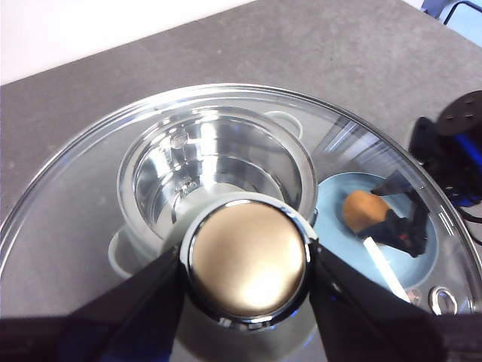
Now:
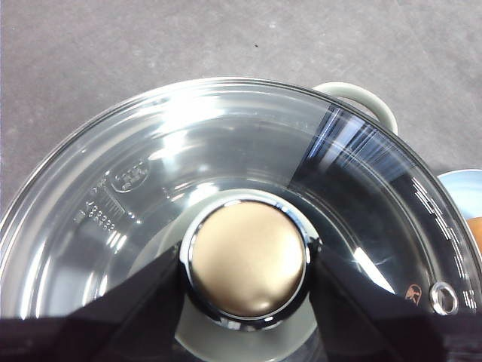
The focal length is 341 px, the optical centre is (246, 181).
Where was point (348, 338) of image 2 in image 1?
on the gripper
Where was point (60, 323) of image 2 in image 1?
on the gripper
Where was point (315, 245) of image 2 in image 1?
on the gripper
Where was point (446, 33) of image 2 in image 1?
[372, 102]
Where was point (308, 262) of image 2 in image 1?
moved
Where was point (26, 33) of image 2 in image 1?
[121, 79]
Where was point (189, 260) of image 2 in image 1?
moved
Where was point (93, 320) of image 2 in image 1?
on the gripper
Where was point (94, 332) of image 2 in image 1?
on the gripper
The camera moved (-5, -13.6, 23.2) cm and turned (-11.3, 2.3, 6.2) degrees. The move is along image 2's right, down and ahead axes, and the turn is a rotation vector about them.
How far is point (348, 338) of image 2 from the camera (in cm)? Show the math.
In image 1: it moves with the camera, so can't triangulate
Depth ≈ 9.7 cm
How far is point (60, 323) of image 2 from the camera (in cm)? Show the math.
In image 1: it moves with the camera, so can't triangulate
Depth ≈ 6.0 cm
